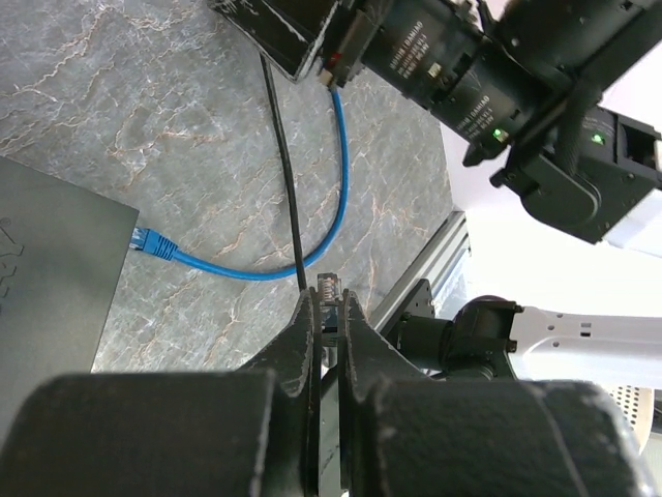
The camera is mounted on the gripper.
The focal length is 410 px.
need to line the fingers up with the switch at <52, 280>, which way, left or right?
Left.
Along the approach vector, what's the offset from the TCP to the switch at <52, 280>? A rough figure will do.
3 cm.
